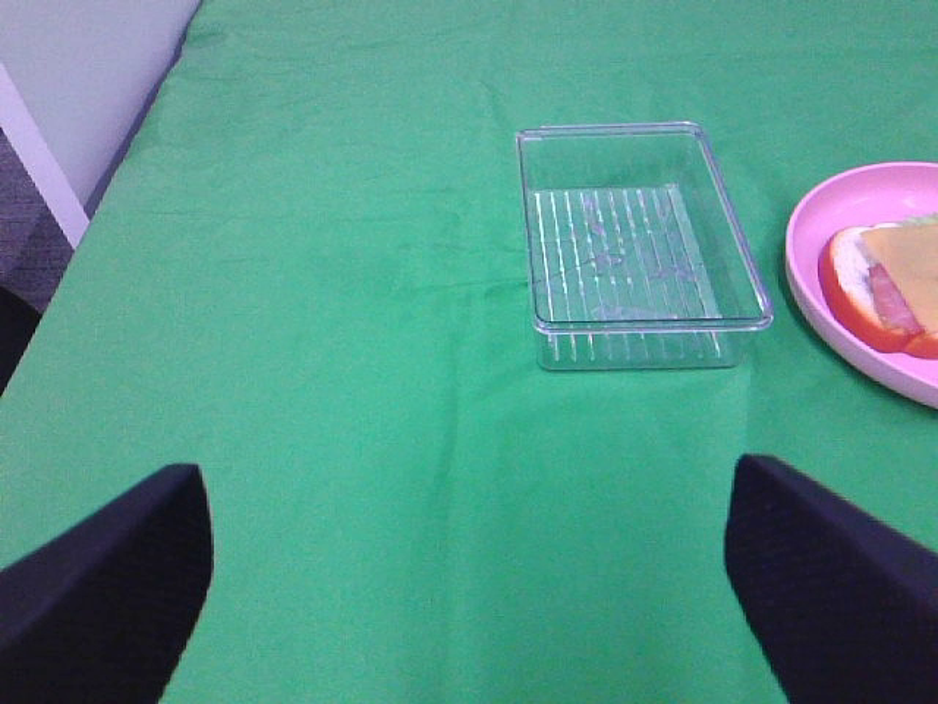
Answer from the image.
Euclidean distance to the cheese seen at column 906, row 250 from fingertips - 45 centimeters
